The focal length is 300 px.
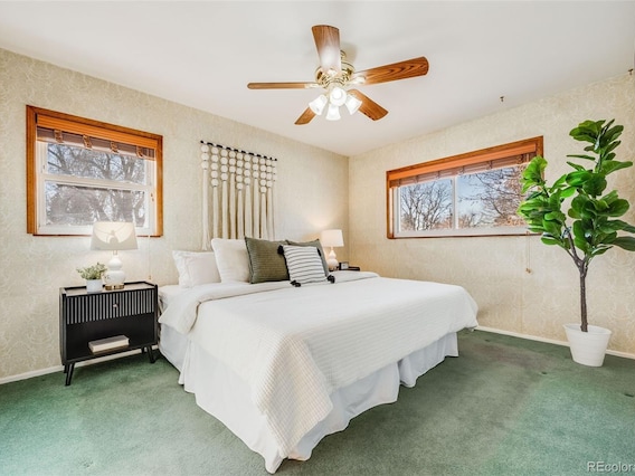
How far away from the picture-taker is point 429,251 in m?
3.98

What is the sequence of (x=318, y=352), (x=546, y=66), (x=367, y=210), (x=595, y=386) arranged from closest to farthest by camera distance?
(x=318, y=352) → (x=595, y=386) → (x=546, y=66) → (x=367, y=210)

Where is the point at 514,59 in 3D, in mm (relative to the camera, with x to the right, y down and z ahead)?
(1559, -1418, 2443)

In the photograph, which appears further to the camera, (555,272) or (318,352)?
(555,272)

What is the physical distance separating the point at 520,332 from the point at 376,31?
3.24 m

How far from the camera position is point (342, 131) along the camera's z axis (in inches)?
152

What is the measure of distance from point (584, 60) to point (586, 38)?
351mm

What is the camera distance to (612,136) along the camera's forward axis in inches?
94.5

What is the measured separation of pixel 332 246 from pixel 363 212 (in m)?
0.90

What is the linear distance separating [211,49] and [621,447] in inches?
134

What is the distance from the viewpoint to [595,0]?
1.88m

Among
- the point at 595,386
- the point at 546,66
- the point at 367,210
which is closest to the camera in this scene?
the point at 595,386

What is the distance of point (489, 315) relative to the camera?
3507mm

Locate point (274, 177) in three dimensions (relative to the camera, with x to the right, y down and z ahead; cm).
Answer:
(-57, -79, 380)

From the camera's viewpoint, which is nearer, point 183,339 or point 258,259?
point 183,339

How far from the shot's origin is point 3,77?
2077 millimetres

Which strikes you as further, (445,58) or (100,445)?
(445,58)

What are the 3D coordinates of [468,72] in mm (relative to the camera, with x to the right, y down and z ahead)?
(1275, -1409, 2585)

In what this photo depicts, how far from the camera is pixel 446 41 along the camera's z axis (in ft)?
7.18

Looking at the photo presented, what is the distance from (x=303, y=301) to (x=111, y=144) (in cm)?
228

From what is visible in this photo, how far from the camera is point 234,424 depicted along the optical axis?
1.54m

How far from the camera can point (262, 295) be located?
2.17 metres

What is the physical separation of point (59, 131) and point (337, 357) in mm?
2818
